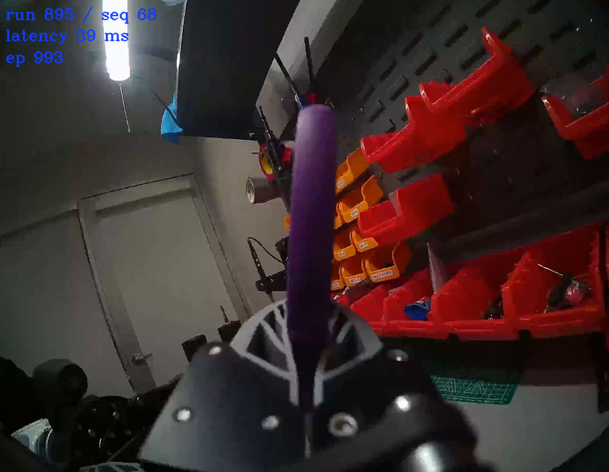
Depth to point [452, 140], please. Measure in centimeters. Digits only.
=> 36.0
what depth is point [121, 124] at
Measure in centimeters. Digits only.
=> 209.6
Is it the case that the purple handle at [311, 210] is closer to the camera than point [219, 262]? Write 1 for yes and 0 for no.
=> 1
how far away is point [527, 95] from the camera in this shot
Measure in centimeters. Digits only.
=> 27.7
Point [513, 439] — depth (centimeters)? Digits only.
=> 20.1
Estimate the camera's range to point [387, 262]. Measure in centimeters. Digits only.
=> 58.6
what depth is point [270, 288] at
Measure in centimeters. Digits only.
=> 74.1
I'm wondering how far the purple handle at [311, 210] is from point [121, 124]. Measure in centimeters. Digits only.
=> 283.8
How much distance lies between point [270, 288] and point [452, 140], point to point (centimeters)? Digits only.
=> 58.4
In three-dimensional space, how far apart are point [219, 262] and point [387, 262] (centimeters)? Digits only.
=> 204.0
